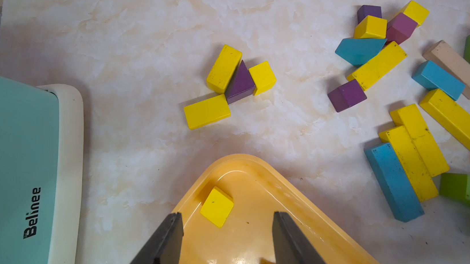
(1) Tell me how wide the yellow cube located at (216,207) is. A rough figure will do.
Solution: 3cm
(2) What's the camera's distance to the yellow cube located at (216,207)? A rough figure will do.
Solution: 22cm
